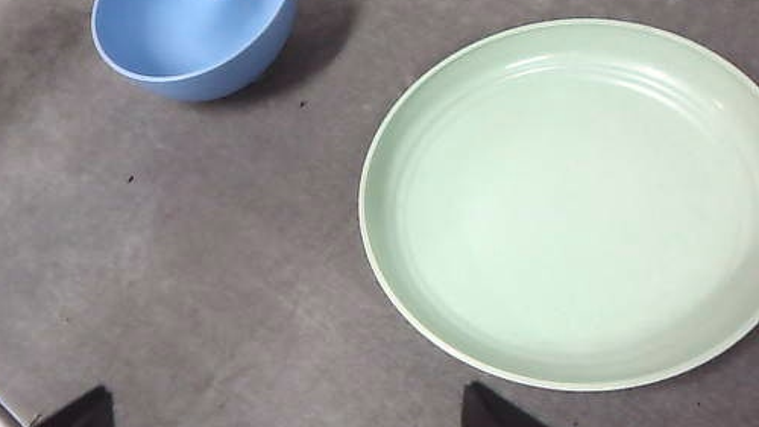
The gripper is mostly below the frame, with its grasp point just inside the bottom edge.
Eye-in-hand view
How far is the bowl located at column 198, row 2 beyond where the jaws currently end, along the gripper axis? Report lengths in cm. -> About 40.4 centimeters.
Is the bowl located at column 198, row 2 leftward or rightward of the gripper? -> Left.
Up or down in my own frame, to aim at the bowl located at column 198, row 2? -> Up.
